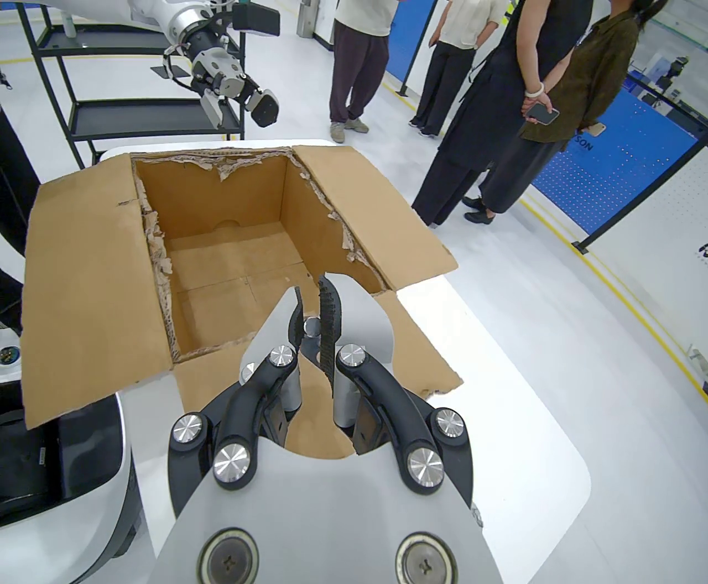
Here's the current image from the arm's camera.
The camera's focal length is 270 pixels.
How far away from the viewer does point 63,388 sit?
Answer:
7.4 inches
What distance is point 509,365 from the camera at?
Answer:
18.8 inches
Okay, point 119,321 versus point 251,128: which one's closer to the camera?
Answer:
point 119,321
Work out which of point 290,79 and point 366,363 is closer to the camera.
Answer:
point 366,363
